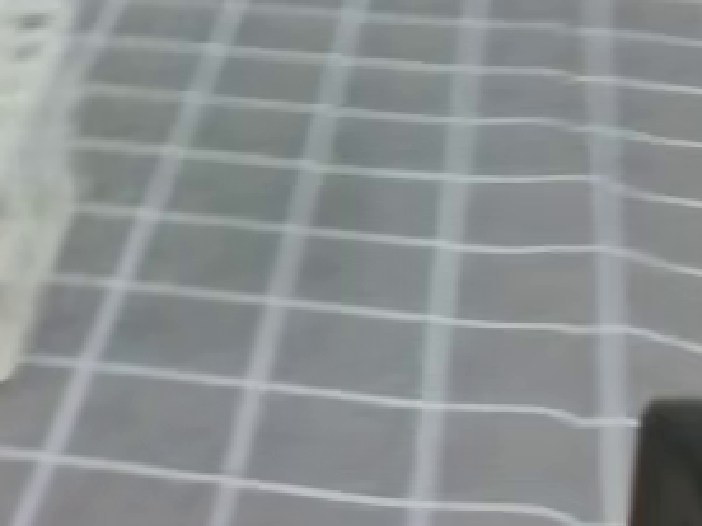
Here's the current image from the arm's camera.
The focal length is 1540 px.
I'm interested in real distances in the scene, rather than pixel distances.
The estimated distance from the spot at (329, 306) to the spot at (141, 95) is 13.6 cm.
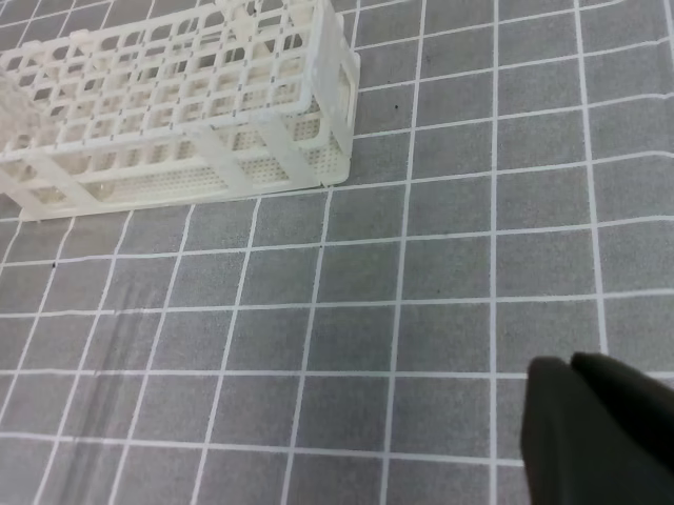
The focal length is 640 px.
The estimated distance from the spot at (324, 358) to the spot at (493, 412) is 8.7 cm.
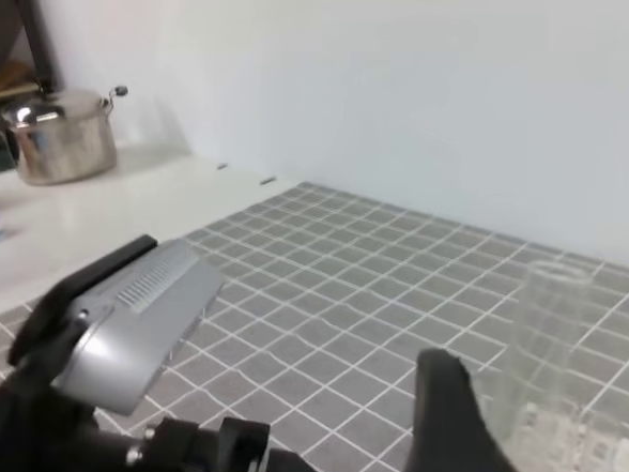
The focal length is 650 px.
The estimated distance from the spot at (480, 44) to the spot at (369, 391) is 43.1 cm.
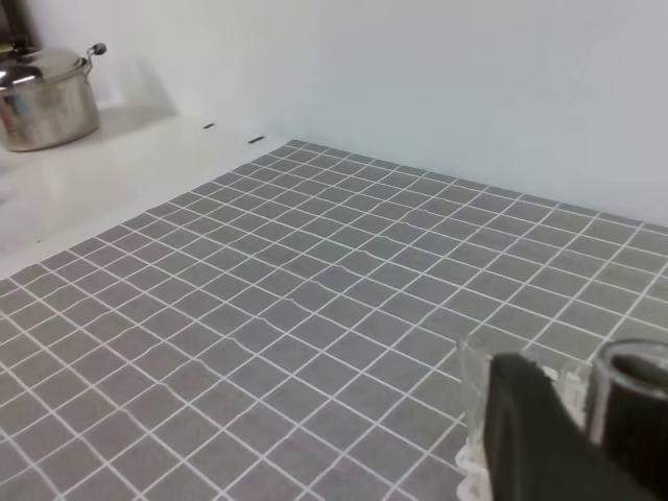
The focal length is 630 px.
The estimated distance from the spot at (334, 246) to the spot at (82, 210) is 38.9 cm.
